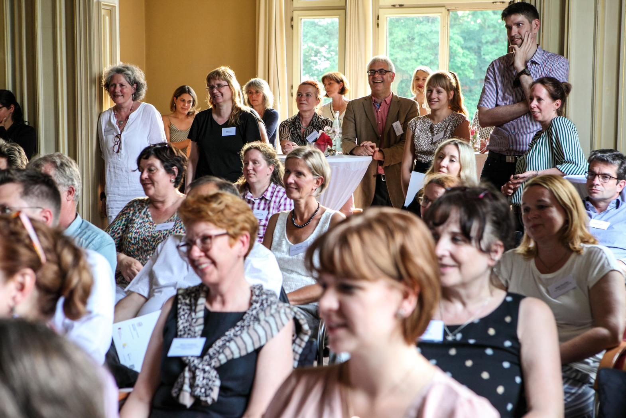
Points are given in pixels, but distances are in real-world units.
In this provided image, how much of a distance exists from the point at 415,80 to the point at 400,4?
2.64 metres

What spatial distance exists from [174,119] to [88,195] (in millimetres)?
1492

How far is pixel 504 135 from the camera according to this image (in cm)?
381

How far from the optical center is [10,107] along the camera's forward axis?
5434 mm

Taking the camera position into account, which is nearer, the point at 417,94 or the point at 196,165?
the point at 196,165

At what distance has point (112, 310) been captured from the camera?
1.76 m

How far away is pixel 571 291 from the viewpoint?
6.87 ft

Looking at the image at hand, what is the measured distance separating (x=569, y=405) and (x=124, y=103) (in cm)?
447

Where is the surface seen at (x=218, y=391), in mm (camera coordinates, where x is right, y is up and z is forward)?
(-265, -513, 1601)

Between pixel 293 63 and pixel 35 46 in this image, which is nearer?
pixel 35 46

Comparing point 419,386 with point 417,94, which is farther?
point 417,94

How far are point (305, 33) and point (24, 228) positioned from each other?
8.03 metres

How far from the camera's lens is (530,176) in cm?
338

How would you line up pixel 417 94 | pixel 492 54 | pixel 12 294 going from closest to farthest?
pixel 12 294 → pixel 417 94 → pixel 492 54

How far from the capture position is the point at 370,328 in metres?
1.02

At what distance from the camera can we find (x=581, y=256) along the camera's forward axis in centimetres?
209

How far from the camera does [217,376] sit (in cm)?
160

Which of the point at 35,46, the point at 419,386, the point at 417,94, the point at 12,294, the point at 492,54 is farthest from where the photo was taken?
the point at 492,54

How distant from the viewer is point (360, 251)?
1.01 metres

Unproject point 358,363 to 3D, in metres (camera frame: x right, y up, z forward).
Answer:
(0.09, -0.29, 1.08)

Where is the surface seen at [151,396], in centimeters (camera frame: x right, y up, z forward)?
(-48, -56, 171)

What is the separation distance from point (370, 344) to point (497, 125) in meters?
3.14

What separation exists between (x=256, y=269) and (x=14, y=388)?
1673mm
